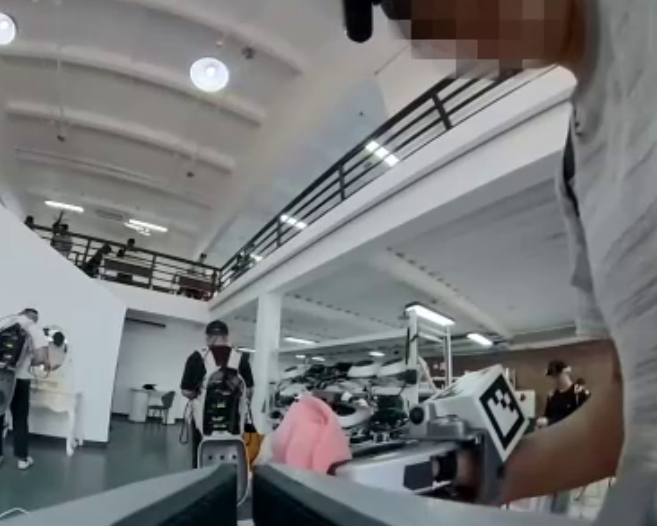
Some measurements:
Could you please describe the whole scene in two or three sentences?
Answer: The photo shows a large indoor hall with a white arched ceiling, round and strip lights, and an upper level behind a dark railing. Several people wearing caps are standing around, some of them with backpack-like gear, and there is a large pile of items near the middle. In the foreground are dark gripper jaws, a pink piece of fabric, a device with a black-and-white square marker, and part of a person in a grey top.
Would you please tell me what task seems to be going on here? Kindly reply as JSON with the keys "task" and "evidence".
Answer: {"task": "probably handling a pink piece of fabric with hand-held grippers, though the exact goal is unclear", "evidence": ["gripper jaws at the bottom of the view", "pink fabric just beyond the jaws", "an arm beside a device with a black-and-white marker"]}
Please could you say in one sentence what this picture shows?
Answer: The picture shows a gripper's view of a spacious white hall, with a pink piece of fabric and a marked device in front and people wearing caps in the background.
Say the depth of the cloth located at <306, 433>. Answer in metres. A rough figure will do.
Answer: From the look of it, the cloth located at <306, 433> is 0.2m from the camera.
